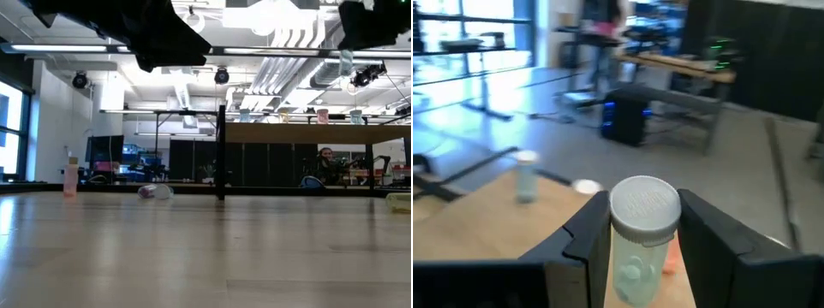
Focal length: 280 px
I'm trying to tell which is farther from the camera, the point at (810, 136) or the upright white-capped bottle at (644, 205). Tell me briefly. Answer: Looks like the point at (810, 136).
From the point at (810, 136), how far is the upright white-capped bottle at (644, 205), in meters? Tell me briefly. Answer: Around 4.85 m.
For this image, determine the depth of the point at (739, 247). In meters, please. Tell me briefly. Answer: I'd say 0.06 m.
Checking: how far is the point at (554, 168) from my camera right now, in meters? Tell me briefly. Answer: Maybe 2.37 m.
